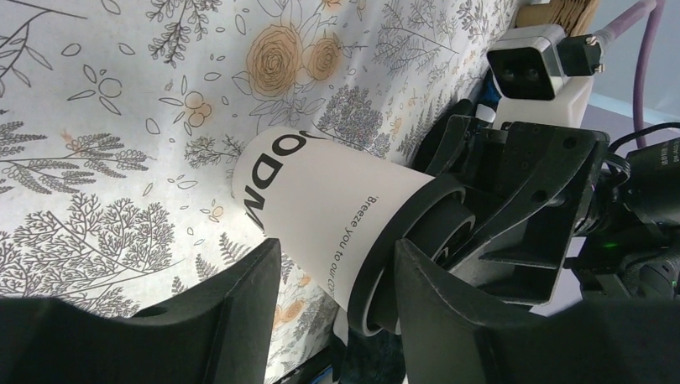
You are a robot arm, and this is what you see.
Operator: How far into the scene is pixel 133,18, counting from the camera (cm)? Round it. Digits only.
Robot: 13
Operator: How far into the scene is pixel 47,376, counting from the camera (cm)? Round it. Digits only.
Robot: 3
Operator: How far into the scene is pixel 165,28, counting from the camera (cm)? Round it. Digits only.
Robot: 15
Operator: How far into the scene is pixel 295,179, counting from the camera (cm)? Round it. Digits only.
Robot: 19
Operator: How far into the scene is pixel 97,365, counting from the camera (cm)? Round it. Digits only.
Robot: 4
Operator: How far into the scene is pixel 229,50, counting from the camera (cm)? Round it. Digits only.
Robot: 17
